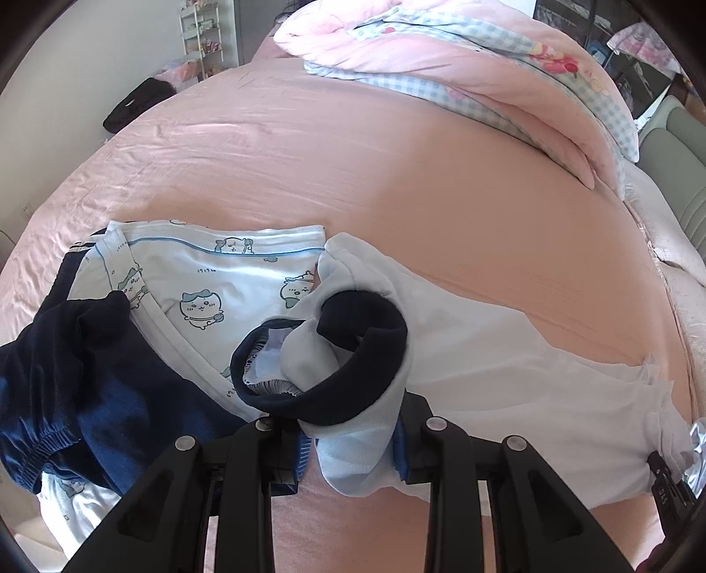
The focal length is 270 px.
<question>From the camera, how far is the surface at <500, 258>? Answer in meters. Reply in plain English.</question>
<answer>The depth of the surface at <500, 258> is 0.269 m.</answer>
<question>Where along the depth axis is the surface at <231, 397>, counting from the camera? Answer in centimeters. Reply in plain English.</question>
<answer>Relative to the camera, the surface at <231, 397> sits at a depth of 16.9 cm.</answer>
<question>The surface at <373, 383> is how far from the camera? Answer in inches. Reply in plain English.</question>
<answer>The estimated depth of the surface at <373, 383> from the camera is 3.1 in.</answer>
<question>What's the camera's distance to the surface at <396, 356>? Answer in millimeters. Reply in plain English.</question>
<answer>From where the picture was taken, the surface at <396, 356> is about 82 mm away.</answer>
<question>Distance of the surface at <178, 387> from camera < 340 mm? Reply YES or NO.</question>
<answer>YES.</answer>
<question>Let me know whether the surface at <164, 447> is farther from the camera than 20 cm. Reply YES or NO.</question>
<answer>NO.</answer>
